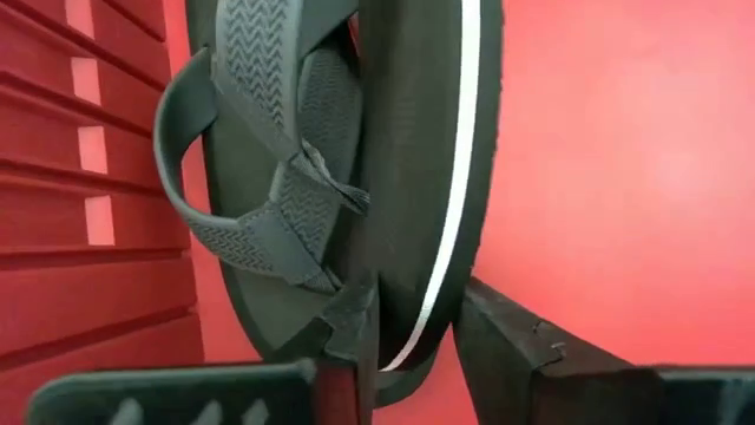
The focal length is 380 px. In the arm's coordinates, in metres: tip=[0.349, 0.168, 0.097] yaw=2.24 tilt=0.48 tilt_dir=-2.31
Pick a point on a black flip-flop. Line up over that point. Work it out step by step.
Black flip-flop: at (353, 177)
Spot straight below the gripper: (415, 283)
Error right in the picture ≈ -0.023 m
Error up in the picture ≈ 0.039 m
Picture right, in the arm's axes = (cos(yaw), sin(yaw)) = (cos(2.24), sin(2.24)) = (-0.620, 0.784)
Picture up, in the arm's axes = (-sin(yaw), cos(yaw)) = (-0.784, -0.620)
Move = error right × picture right + error up × picture up = -0.023 × (-0.620, 0.784) + 0.039 × (-0.784, -0.620) = (-0.016, -0.042) m
New position = tip + move = (0.349, 0.168) + (-0.016, -0.042) = (0.333, 0.126) m
Distance to move = √((-0.016)² + (-0.042)²) = 0.045 m
Already lined up (within 0.02 m)? 0.045 ≥ 0.02, so no
